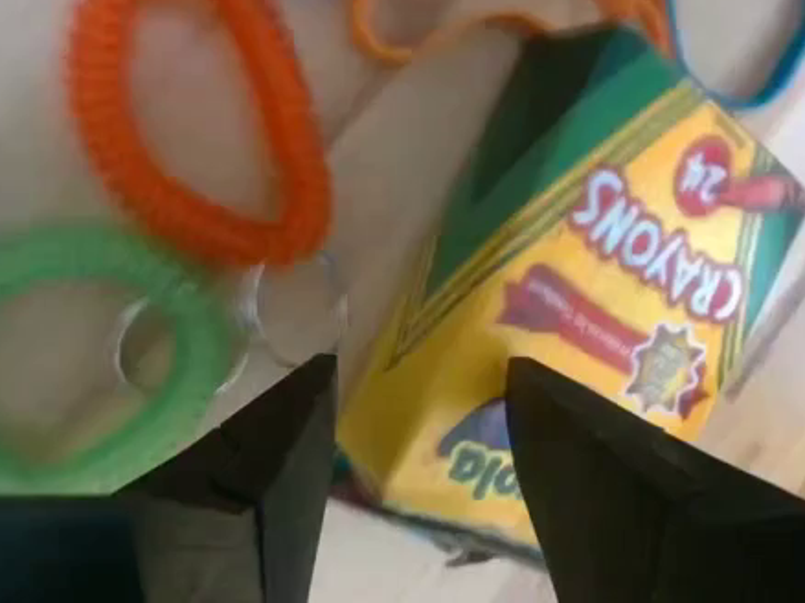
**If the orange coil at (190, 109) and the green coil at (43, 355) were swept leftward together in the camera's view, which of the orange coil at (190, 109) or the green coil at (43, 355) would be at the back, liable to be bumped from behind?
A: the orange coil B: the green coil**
A

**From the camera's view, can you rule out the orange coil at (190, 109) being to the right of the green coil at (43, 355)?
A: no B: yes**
A

